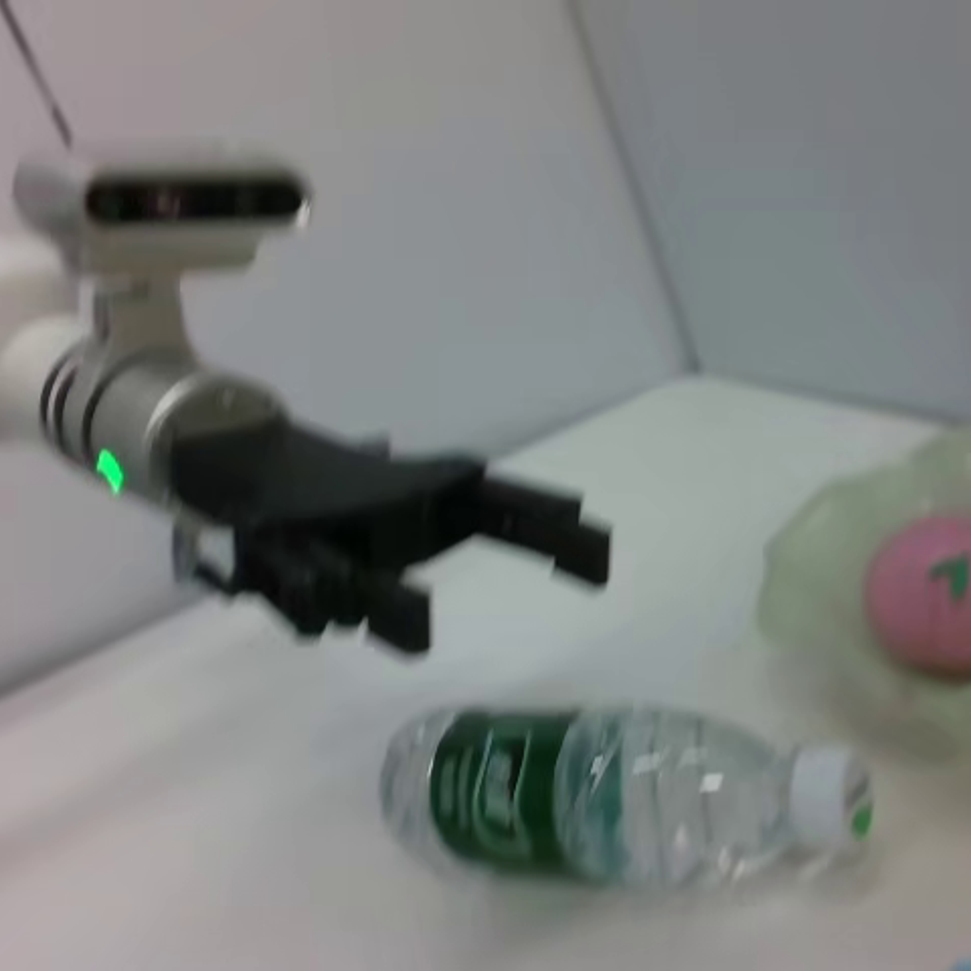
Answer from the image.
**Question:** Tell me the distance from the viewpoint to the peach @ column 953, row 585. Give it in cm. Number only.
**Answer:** 45.3

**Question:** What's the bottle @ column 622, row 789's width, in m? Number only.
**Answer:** 0.059

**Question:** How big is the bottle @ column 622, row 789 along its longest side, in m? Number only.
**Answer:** 0.178

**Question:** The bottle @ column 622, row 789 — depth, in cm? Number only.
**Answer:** 40.7

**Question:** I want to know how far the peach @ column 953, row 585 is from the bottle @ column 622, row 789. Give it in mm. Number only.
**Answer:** 147

